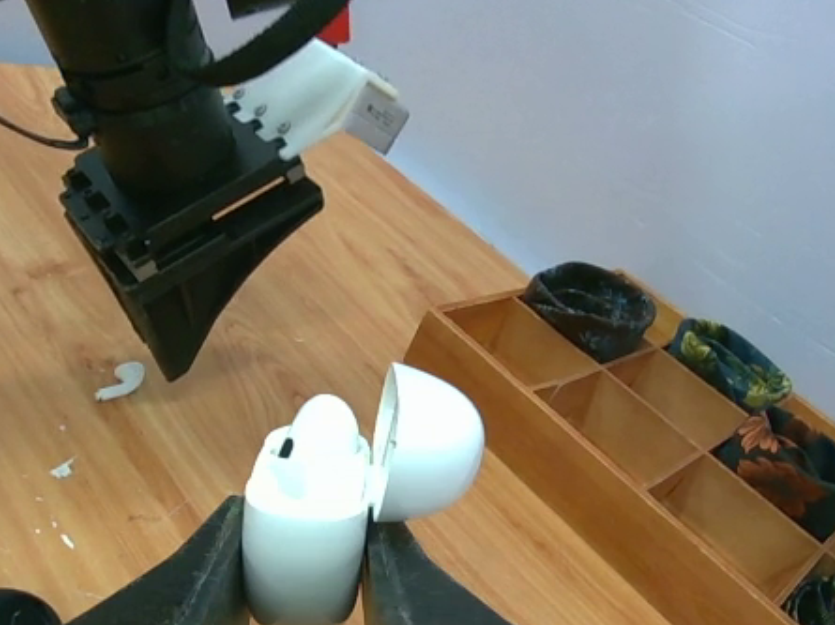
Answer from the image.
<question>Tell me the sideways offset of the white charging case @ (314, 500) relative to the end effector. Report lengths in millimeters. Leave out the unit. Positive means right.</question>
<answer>2</answer>
